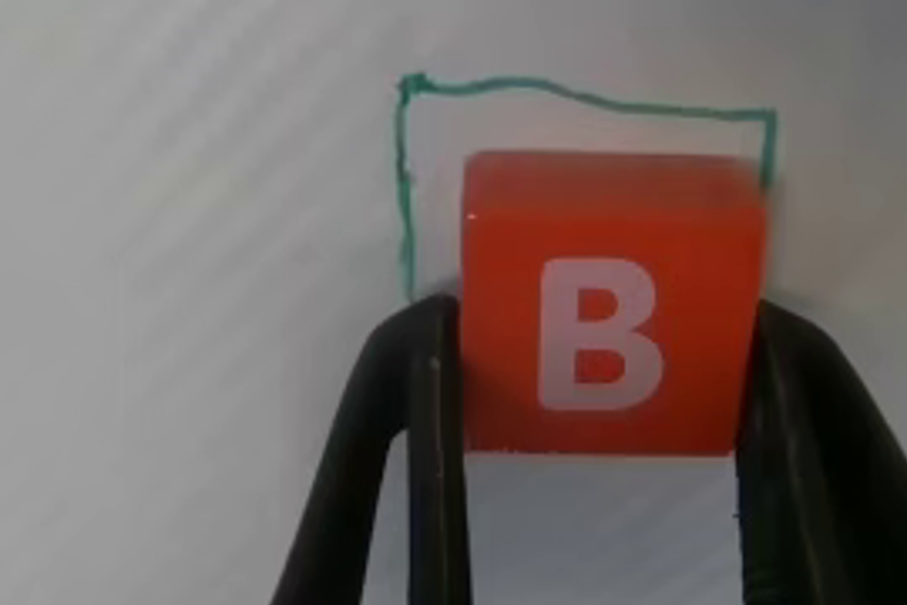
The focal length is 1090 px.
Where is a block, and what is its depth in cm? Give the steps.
Pixel: (609, 243)
Opposite edges: (613, 156), (613, 452)
Size in the image = 452 - 156 = 296 px
True size ≈ 3.1 cm
Depth = focal length · true size / size in the image = 1090 · 3.1 / 296 = 11.4 cm
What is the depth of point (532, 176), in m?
0.11
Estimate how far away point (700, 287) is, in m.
0.11
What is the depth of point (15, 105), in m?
0.12
